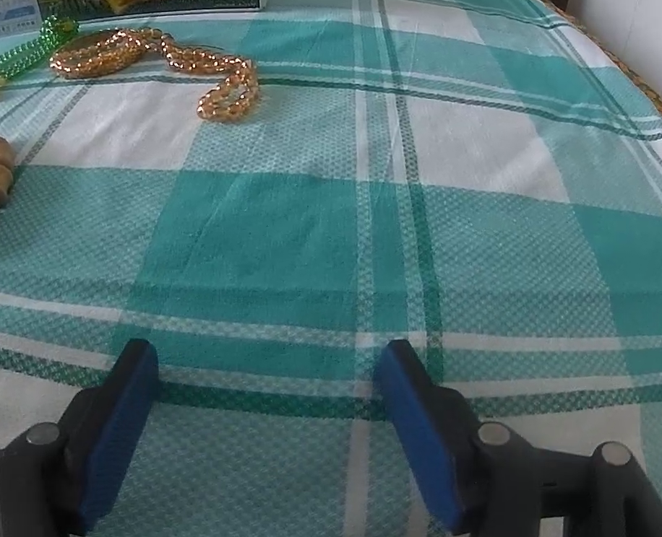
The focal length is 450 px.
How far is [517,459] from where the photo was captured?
0.074m

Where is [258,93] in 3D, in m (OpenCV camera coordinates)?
(-0.036, -0.091, 0.216)

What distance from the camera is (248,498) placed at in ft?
0.335

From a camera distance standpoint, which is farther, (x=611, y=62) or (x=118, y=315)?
(x=611, y=62)

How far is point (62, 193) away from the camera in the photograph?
0.522 feet

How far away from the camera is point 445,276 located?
0.153 metres

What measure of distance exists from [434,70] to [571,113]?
0.309 feet

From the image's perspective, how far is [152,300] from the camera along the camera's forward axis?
0.440 feet

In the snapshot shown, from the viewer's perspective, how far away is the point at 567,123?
0.763ft

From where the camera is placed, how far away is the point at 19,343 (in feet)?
0.380

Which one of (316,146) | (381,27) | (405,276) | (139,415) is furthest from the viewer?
(381,27)

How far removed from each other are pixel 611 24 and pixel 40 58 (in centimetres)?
264.8

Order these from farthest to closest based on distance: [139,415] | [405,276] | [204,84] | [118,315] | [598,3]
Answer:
[598,3], [204,84], [405,276], [118,315], [139,415]

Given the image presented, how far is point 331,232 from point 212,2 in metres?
0.240

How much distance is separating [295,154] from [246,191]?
32mm

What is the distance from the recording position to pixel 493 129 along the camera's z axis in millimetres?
217

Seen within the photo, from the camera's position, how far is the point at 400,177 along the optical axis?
0.183 meters

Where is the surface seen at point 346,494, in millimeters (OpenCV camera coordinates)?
(6, 59, 105)

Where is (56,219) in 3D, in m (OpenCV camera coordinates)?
(-0.107, -0.018, 0.150)

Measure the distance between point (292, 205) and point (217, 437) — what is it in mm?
91

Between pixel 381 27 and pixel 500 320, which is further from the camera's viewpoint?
pixel 381 27

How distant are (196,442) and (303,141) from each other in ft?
0.447

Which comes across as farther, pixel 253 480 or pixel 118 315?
pixel 118 315
